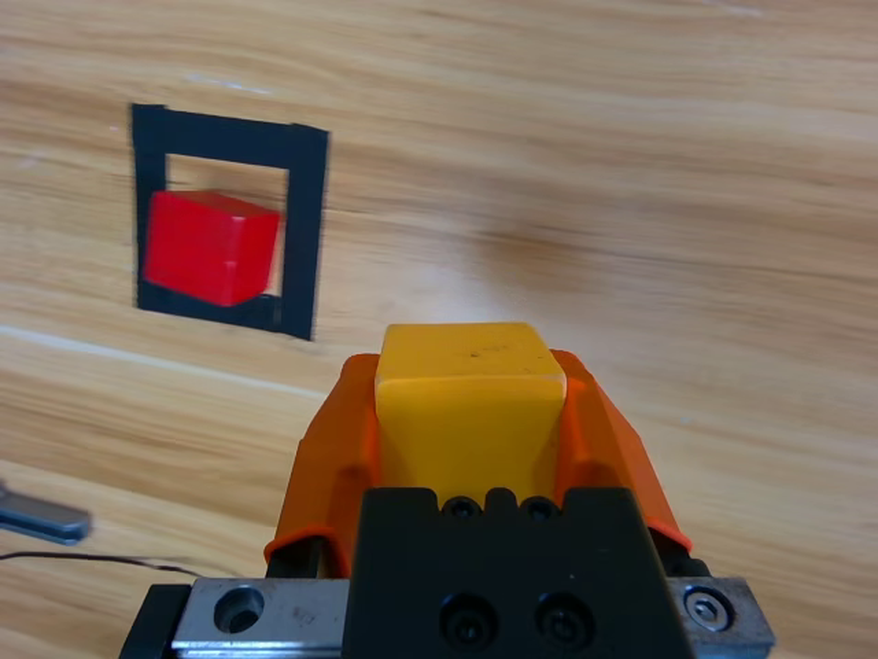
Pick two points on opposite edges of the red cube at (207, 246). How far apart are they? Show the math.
Actual size ≈ 5.3 cm
Edges: (148, 235), (270, 258)
Size in pixels = √((270 − 148)² + (258 − 235)²) = 124 px
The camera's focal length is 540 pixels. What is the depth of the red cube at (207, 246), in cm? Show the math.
Depth = focal length × actual size / size in pixels = 540 × 5.3 / 124 = 23.1 cm
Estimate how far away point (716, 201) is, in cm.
22.5
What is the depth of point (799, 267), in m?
0.227
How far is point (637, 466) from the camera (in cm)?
10.0
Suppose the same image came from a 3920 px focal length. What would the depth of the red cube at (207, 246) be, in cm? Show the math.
Depth = focal length × actual size / size in pixels = 3920 × 5.3 / 124 = 167.5 cm
